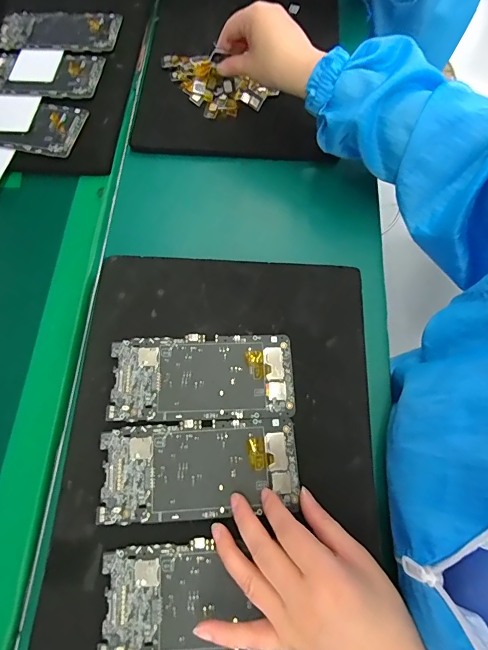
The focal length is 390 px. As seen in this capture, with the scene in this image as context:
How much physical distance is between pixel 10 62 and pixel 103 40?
4.64 inches

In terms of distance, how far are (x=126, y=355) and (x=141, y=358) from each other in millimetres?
14

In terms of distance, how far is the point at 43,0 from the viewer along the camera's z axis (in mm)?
552

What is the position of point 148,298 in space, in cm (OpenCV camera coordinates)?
(-8.9, -2.4, 36.2)

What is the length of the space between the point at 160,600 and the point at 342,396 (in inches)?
8.21

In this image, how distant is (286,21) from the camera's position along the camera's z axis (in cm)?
39.1

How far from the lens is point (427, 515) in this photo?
25.1 centimetres

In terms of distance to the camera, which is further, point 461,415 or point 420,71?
point 420,71

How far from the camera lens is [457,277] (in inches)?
14.99

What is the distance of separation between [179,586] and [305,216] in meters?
0.375

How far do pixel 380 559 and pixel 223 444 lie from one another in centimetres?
13.8

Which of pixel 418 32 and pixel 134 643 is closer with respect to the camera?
pixel 134 643

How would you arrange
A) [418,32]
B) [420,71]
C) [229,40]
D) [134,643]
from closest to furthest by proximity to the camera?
1. [134,643]
2. [420,71]
3. [229,40]
4. [418,32]

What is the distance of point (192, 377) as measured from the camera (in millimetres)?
335

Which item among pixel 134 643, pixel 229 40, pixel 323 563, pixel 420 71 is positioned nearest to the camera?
pixel 323 563

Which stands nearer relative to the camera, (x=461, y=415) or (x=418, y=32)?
(x=461, y=415)

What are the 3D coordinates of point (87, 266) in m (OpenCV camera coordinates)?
(-0.160, -0.059, 0.396)

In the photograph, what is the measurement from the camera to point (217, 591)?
28.0 centimetres

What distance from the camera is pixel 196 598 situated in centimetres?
27.8

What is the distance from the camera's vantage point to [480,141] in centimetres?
33.2

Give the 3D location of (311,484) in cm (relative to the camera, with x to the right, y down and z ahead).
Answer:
(5.3, 12.6, 30.6)

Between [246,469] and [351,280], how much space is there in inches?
7.92

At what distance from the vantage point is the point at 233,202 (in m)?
0.459
